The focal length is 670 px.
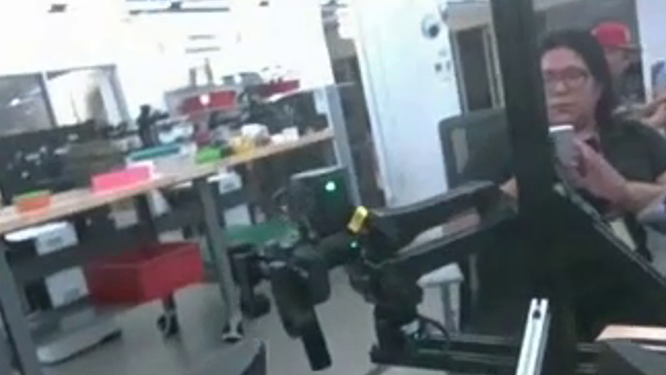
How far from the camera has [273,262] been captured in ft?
2.669

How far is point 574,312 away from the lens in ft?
2.533

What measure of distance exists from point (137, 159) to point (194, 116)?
77.2 centimetres

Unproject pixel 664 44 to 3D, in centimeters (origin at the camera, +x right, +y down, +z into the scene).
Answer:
(216.3, -93.2, 432.2)

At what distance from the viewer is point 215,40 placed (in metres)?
5.048

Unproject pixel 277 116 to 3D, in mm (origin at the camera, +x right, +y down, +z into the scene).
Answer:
(-371, -473, 4623)

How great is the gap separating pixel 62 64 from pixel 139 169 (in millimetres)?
1592

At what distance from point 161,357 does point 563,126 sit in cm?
276.4

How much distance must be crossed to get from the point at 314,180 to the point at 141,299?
2.824m

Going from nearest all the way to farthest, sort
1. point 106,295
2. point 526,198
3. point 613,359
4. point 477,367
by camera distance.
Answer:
point 613,359, point 526,198, point 477,367, point 106,295

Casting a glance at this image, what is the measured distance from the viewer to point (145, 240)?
3775mm

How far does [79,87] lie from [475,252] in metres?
4.395

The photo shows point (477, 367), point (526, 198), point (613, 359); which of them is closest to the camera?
point (613, 359)

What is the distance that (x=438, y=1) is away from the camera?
13.337 feet

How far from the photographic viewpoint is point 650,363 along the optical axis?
0.293ft

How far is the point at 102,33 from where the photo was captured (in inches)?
191.94

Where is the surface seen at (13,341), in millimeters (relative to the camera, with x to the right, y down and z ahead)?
(-1424, 688, 2993)

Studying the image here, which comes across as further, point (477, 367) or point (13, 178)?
point (13, 178)

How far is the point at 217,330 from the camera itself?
3847 millimetres

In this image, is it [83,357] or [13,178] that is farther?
[83,357]

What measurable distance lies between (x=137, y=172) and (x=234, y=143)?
0.734 meters

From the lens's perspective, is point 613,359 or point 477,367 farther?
point 477,367

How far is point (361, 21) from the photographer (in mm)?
4053
